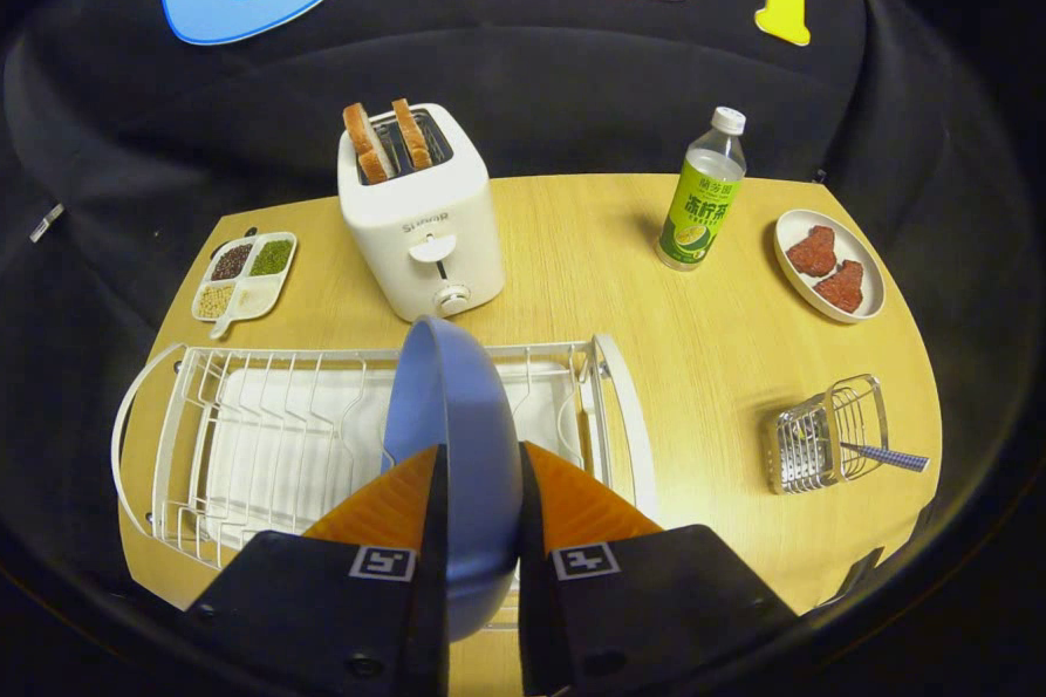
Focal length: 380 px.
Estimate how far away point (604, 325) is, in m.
0.38
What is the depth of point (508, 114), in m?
0.50
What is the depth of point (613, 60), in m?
0.43
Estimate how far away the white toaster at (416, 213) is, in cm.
29.9
